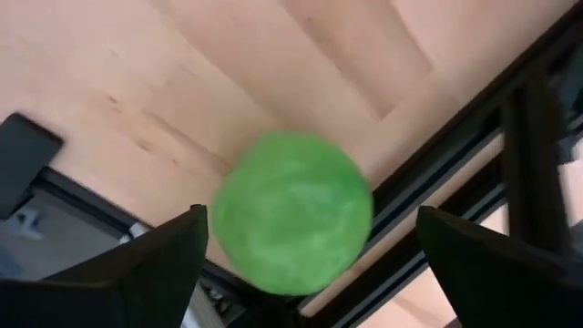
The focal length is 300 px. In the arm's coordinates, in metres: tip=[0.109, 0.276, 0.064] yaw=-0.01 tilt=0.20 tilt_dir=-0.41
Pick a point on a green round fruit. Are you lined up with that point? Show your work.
Green round fruit: at (291, 214)
Where the gripper would land: (303, 182)
Error right in the picture ≈ -0.007 m
Error up in the picture ≈ -0.014 m
Picture right, in the arm's axes = (cos(yaw), sin(yaw)) = (cos(-0.01), sin(-0.01)) = (1.000, -0.010)
Picture up, in the arm's axes = (-sin(yaw), cos(yaw)) = (0.010, 1.000)
Move = error right * picture right + error up * picture up = -0.007 * (1.000, -0.010) + (-0.014) * (0.010, 1.000) = (-0.007, -0.014) m
New position = tip + move = (0.109, 0.276) + (-0.007, -0.014) = (0.102, 0.262) m
Length of the move = sqrt((-0.007)^2 + (-0.014)^2) = 0.016 m
Lined up (within 0.02 m)? 0.016 < 0.02, so yes
